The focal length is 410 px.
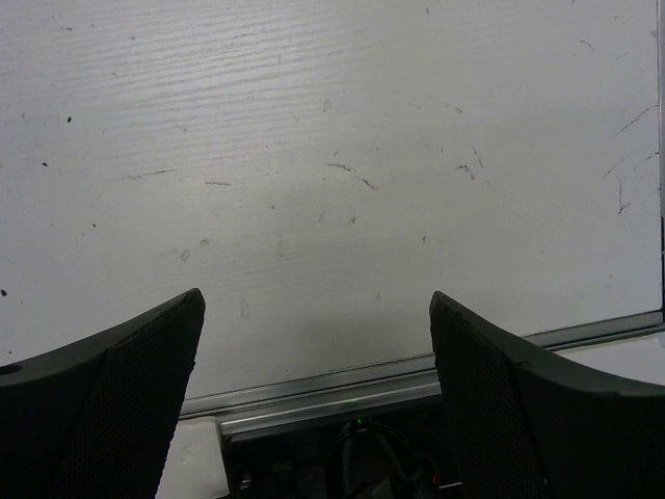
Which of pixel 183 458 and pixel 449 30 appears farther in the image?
pixel 183 458

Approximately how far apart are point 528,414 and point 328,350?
0.23 m

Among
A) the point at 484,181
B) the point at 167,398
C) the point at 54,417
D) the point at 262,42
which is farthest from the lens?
the point at 484,181

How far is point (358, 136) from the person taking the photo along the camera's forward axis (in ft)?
0.87

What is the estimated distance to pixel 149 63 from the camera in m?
0.25

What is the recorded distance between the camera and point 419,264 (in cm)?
28.4

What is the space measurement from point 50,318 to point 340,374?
199mm

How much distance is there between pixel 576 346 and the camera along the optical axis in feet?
1.01

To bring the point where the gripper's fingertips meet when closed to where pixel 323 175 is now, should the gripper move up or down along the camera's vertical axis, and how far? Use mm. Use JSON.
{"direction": "up", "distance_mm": 69}

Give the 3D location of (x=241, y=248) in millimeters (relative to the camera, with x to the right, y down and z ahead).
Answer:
(-61, -4, 270)

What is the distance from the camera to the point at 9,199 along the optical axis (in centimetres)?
25.1

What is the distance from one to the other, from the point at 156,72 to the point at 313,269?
0.16m

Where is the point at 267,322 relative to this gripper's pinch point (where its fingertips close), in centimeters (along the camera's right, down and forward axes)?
(-3.9, 3.0, 13.1)

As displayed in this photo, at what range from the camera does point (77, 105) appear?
0.809ft

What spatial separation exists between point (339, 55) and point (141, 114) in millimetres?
129

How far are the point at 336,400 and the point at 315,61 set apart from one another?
9.10 inches

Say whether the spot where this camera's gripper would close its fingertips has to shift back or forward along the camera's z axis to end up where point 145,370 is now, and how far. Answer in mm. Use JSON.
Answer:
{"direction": "back", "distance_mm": 42}

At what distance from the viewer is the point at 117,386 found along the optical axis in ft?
0.31

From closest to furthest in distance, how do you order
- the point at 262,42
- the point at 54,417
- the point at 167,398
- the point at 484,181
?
1. the point at 54,417
2. the point at 167,398
3. the point at 262,42
4. the point at 484,181

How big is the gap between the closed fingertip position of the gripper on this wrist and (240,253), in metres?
0.14

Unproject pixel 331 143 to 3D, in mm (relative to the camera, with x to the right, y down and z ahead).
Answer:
(-1, -73, 265)

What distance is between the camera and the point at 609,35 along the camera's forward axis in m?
0.27

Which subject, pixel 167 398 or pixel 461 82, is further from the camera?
pixel 461 82

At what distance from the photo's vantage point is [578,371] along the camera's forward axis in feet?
0.25

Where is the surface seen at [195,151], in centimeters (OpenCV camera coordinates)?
(-8.7, -6.6, 25.8)

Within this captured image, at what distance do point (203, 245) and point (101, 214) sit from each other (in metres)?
0.07

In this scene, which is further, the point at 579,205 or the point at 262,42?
the point at 579,205
